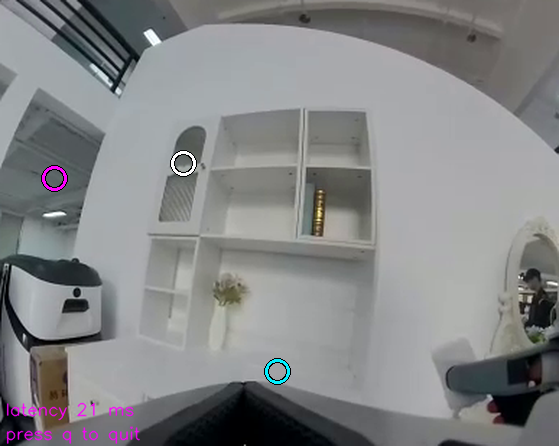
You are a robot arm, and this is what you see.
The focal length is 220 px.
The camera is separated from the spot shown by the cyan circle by 27.4 inches.
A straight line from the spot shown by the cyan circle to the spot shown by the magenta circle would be 166.8 inches long.
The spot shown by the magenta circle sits 98.5 inches from the camera.
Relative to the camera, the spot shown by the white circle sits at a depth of 40.3 inches.
